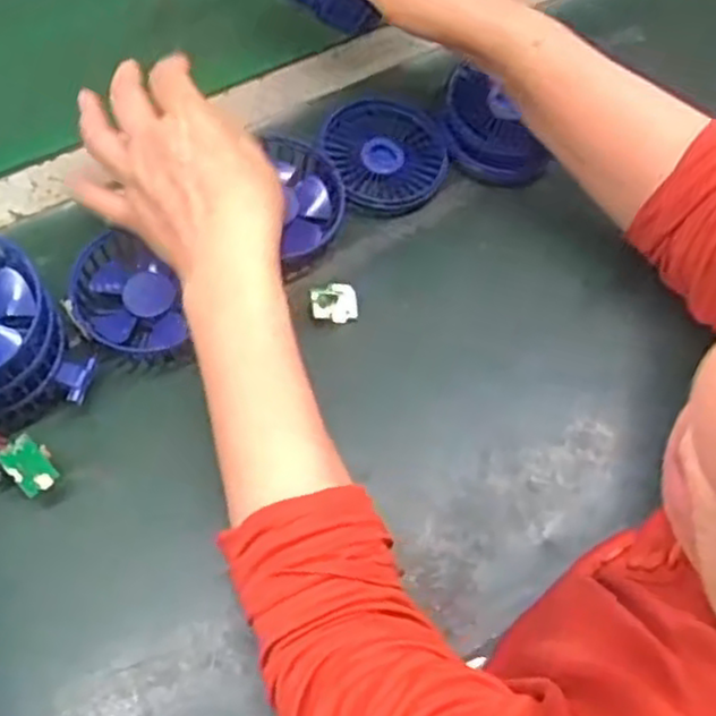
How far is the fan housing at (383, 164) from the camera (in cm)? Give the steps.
Opposite edges: (320, 148), (447, 148)
Actual size ~ 8.9 cm
Apparent size = 447 - 320 = 127 px
Focal length ~ 800 px
Depth = focal length * actual size / apparent size = 800 * 8.9 / 127 = 56.1 cm
